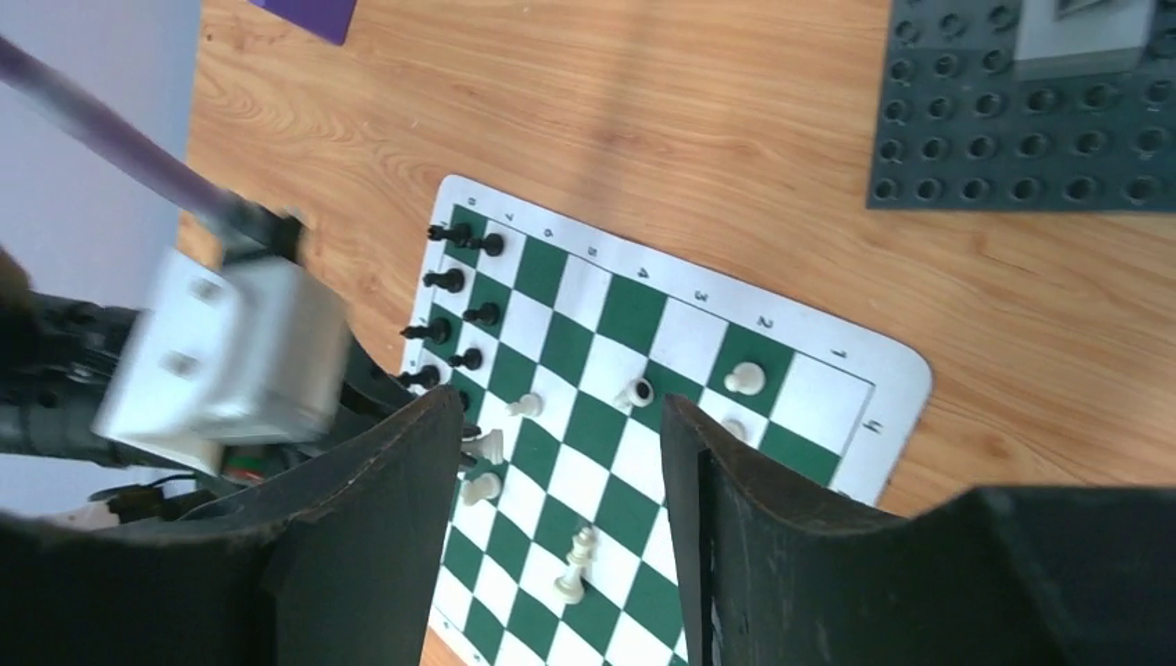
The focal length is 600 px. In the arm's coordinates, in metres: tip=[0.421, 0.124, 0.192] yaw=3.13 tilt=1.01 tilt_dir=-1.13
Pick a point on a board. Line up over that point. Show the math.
Board: at (619, 312)
Where the gripper would land: (776, 362)
Gap right in the picture ≈ -0.091 m
Gap up in the picture ≈ 0.026 m
Picture right, in the arm's axes = (cos(yaw), sin(yaw)) = (cos(3.13), sin(3.13)) = (-1.000, 0.012)
Picture up, in the arm's axes = (-sin(yaw), cos(yaw)) = (-0.012, -1.000)
Move = gap right * picture right + gap up * picture up = -0.091 * (-1.000, 0.012) + 0.026 * (-0.012, -1.000) = (0.091, -0.027) m
Goal = tip + move = (0.421, 0.124) + (0.091, -0.027) = (0.512, 0.097) m
Distance to move = sqrt(0.091^2 + (-0.027)^2) = 0.095 m
Lined up to begin with (within 0.02 m)? 0.095 >= 0.02, so no
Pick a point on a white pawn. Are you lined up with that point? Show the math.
White pawn: at (569, 583)
Where the gripper would land: (776, 362)
Gap right in the picture ≈ -0.124 m
Gap up in the picture ≈ -0.137 m
Picture right, in the arm's axes = (cos(yaw), sin(yaw)) = (cos(3.13), sin(3.13)) = (-1.000, 0.012)
Picture up, in the arm's axes = (-sin(yaw), cos(yaw)) = (-0.012, -1.000)
Move = gap right * picture right + gap up * picture up = -0.124 * (-1.000, 0.012) + (-0.137) * (-0.012, -1.000) = (0.126, 0.136) m
Goal = tip + move = (0.421, 0.124) + (0.126, 0.136) = (0.547, 0.260) m
Distance to move = sqrt(0.126^2 + 0.136^2) = 0.185 m
Lined up (within 0.02 m)? 0.185 >= 0.02, so no
